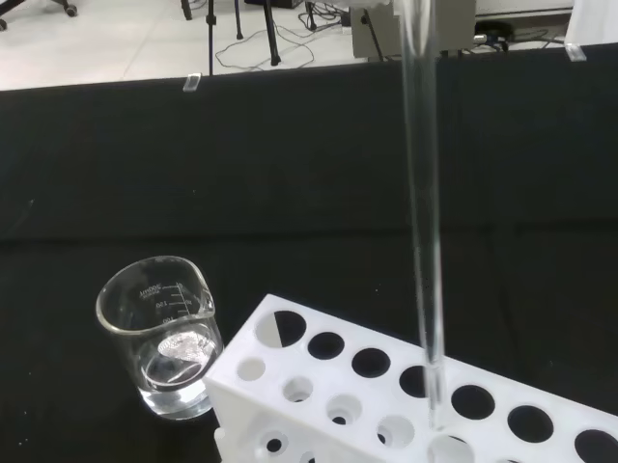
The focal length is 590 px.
### How far from the camera would you say pixel (110, 237) is? Measure in centimeters. Just the number.
57.8

### Can you see whether pixel (176, 227) or pixel (329, 345) is farther from the camera?
pixel (176, 227)

### What depth would a depth sensor at the camera report for pixel (446, 160)? Measure in centimeters. Just the number.
61.2

### depth check: pixel (292, 304) vs pixel (53, 375), which is farther
pixel (53, 375)

### If I drew a straight line from pixel (292, 304) to pixel (446, 160), how long would it be? Measure in centimeters. Just the number.
31.2

### Along the viewing direction, how far away is pixel (281, 54)? Measure in centimeters. Just the number.
257.0

### distance from pixel (329, 345) to pixel (110, 237)? Measure in centimeters. Just the number.
31.3

